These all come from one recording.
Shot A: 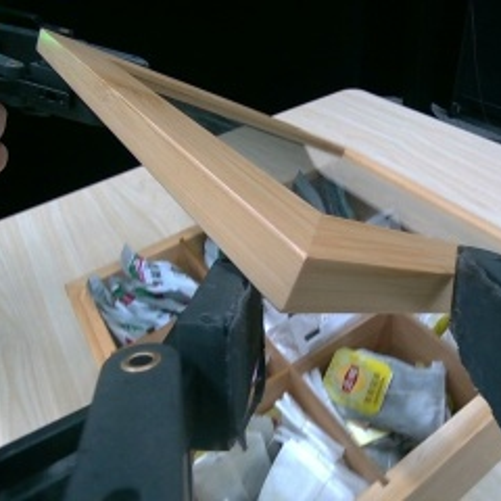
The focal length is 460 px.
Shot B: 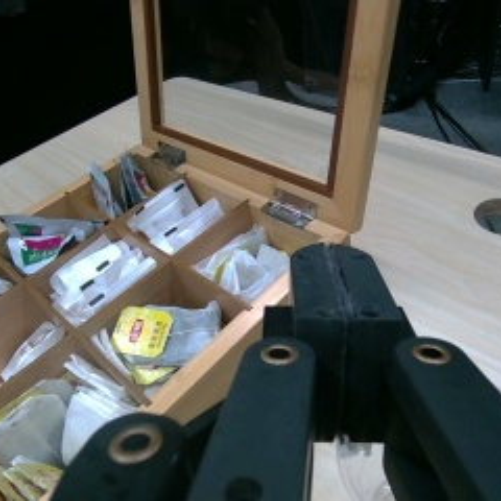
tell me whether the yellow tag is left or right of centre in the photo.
left
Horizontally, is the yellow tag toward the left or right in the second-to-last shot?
right
